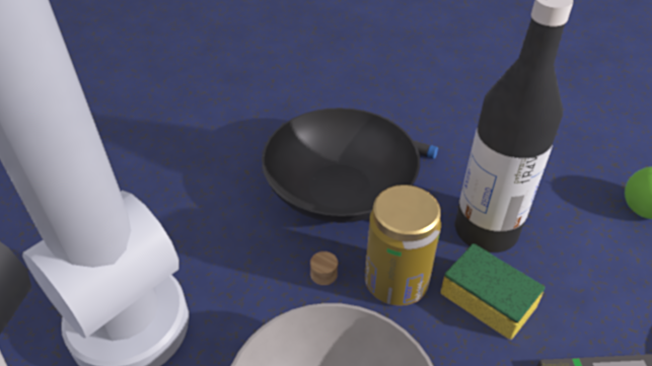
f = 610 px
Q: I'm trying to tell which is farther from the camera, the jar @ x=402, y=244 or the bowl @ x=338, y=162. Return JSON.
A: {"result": "bowl"}
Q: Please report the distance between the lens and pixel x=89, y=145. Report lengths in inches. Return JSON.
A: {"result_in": 17.7}
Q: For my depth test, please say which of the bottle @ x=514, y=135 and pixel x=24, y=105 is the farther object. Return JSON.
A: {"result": "bottle @ x=514, y=135"}
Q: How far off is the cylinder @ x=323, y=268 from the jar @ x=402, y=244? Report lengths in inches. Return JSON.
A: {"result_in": 4.6}
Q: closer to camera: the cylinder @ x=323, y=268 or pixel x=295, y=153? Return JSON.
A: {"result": "cylinder @ x=323, y=268"}
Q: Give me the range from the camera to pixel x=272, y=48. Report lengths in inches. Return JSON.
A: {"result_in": 39.9}
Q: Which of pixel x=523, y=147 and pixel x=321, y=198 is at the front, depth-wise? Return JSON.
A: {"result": "pixel x=523, y=147"}
